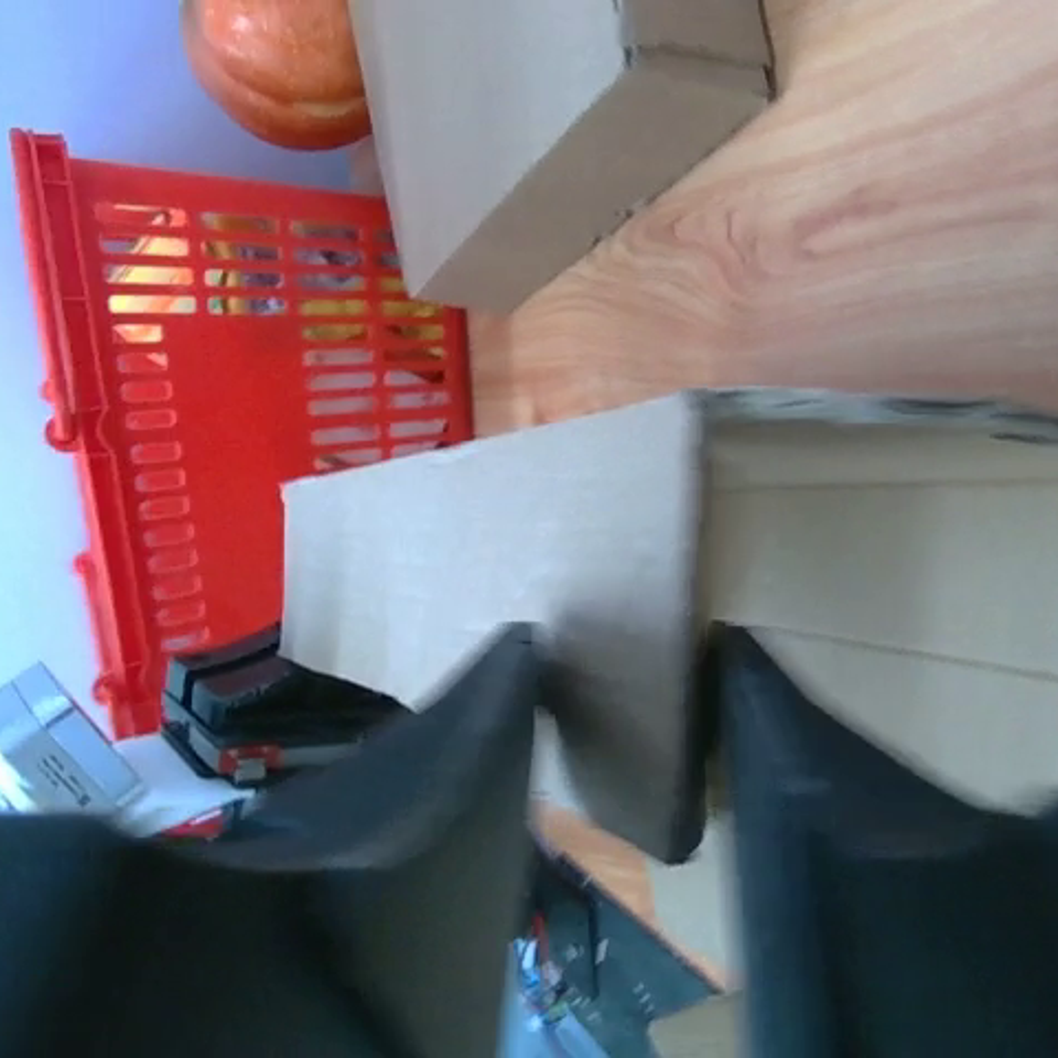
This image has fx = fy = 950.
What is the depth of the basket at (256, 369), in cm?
54.4
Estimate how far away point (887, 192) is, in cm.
31.1
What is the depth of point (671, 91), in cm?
33.8
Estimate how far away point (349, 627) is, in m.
0.260
